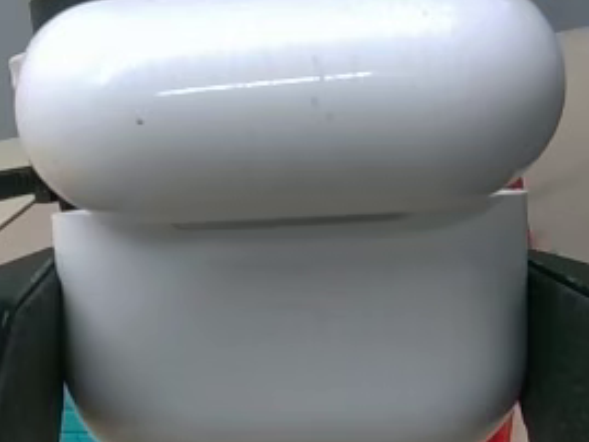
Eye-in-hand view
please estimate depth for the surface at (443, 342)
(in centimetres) Estimated at 8.7 cm.
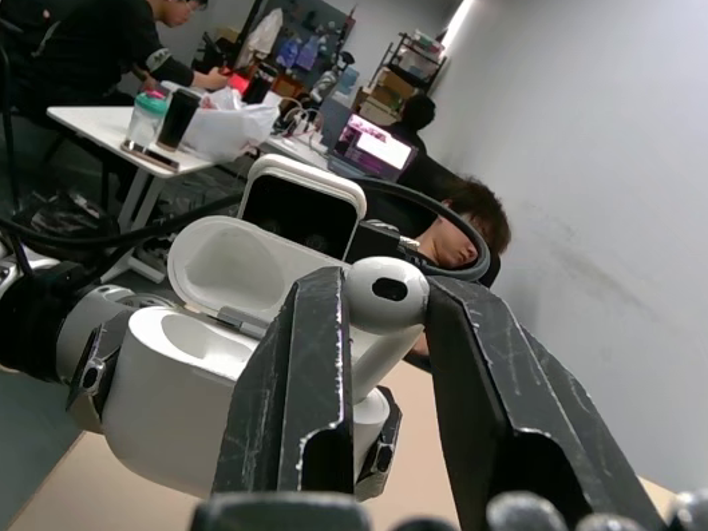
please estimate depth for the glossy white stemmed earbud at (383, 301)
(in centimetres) Estimated at 9.6 cm.
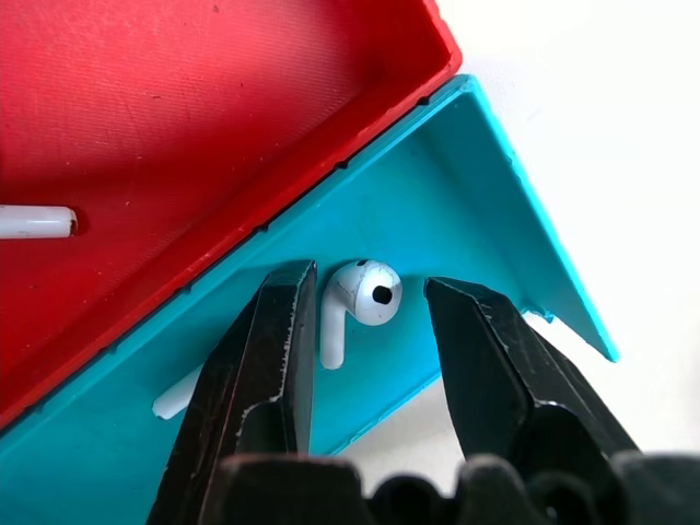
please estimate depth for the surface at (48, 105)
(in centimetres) Estimated at 8.0 cm.
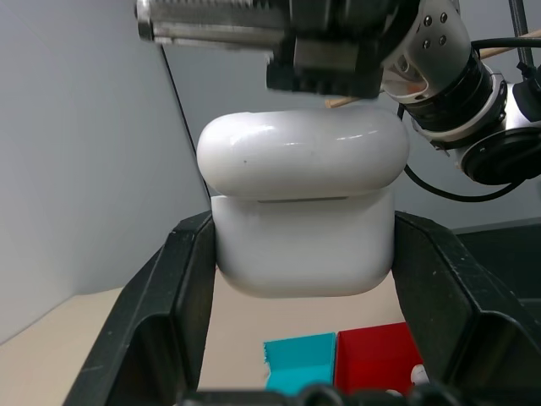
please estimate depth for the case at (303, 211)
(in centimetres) Estimated at 8.6 cm.
